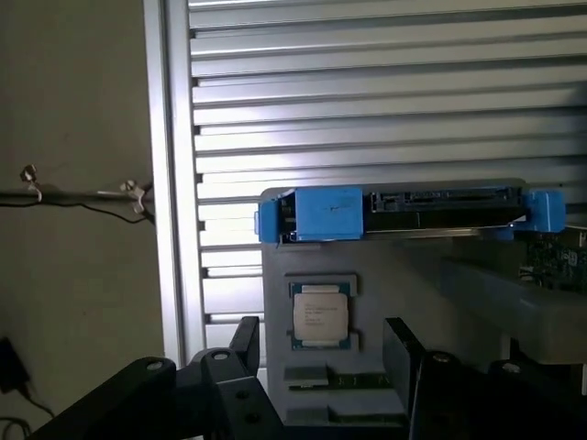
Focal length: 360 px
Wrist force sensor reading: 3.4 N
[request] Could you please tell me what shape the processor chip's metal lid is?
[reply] It is roughly square with small projecting edges.
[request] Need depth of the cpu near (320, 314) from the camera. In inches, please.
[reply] 11.1
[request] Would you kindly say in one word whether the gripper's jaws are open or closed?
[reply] Open
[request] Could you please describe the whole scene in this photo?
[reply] A black robot gripper reaches in from the bottom of the view towards a grey fixture holding computer parts, including a processor chip, green circuit boards and a dark component with blue ends. The fixture rests on a ridged, silvery metal surface. To the left is a plain floor with some black cables.
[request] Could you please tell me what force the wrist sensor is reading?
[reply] 3.4 N
